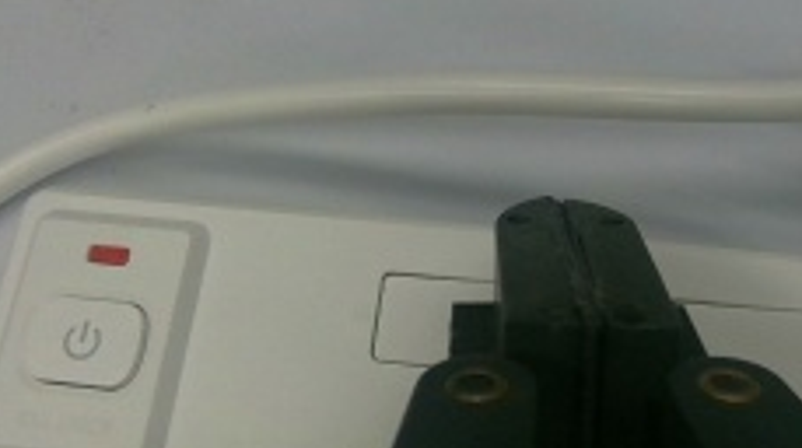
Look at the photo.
what move in the camera's directions, left/right, up/down and forward/back, gets the white power strip at <253, 320> to where the power button at <89, 334> is? Answer: 0.025 metres to the left, then 0.002 metres down, then 0.002 metres back
In terms of width, is the power button smaller than 0.03 metres? Answer: yes
